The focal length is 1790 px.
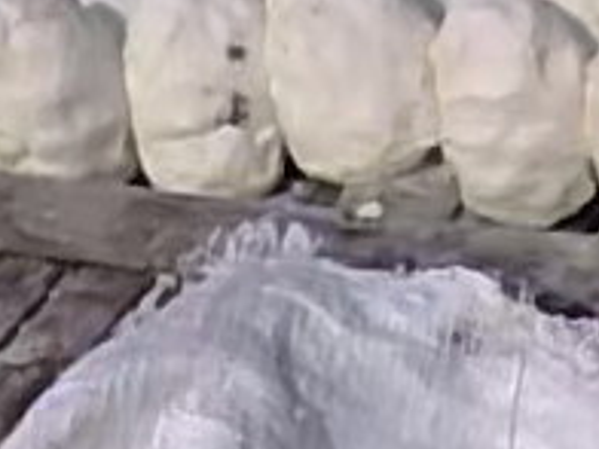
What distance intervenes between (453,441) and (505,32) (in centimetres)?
22.8

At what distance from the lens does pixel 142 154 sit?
0.866m

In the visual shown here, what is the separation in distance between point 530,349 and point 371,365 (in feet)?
0.196

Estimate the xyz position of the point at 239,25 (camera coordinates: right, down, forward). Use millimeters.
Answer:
(-28, -93, 847)

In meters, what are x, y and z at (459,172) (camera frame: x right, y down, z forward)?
(0.074, -0.024, 0.829)

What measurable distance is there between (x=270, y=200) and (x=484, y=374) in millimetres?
232

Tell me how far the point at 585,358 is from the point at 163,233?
22.3cm

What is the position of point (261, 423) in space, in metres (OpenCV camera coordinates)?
(-0.013, 0.068, 0.625)

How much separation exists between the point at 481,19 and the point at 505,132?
0.055 metres

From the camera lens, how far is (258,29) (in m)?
0.849

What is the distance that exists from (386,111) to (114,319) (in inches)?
6.05

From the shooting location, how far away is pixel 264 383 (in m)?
0.631

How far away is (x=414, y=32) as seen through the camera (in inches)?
32.62

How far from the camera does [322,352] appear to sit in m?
0.648

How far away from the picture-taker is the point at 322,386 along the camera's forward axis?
2.122ft

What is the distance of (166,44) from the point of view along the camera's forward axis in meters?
0.845

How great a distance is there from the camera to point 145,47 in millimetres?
845

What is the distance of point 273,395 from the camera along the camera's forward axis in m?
0.632
